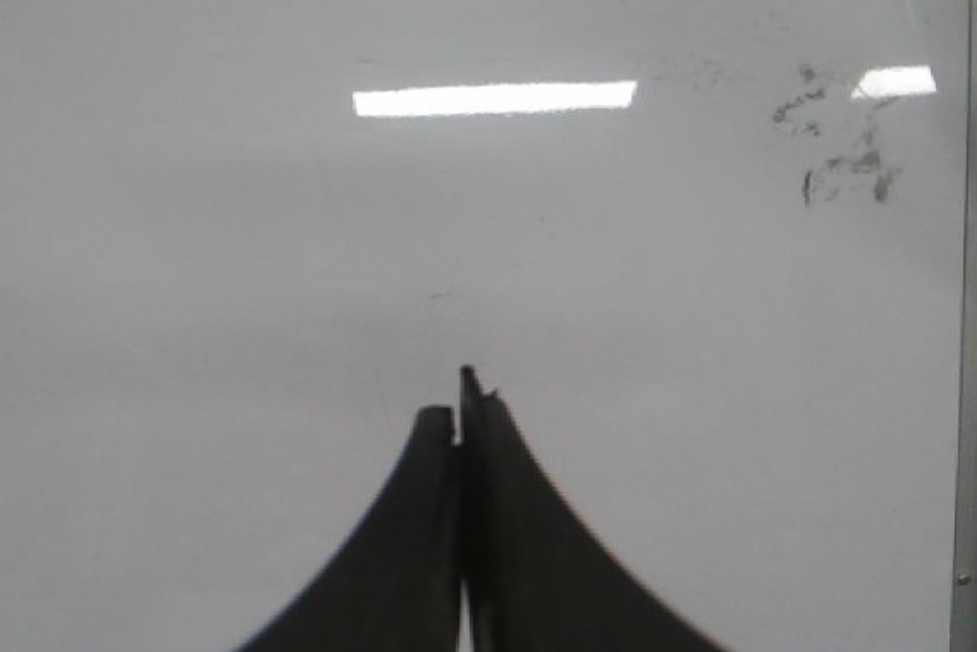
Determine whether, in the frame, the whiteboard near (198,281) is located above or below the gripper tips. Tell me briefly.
The whiteboard near (198,281) appears above the gripper tips in the frame.
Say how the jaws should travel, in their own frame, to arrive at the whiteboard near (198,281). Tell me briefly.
It's 10.9 centimeters left, 7.0 centimeters down and 22.3 centimeters forward.
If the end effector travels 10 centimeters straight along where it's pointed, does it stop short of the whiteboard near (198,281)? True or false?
True.
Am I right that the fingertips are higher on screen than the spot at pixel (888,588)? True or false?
True.
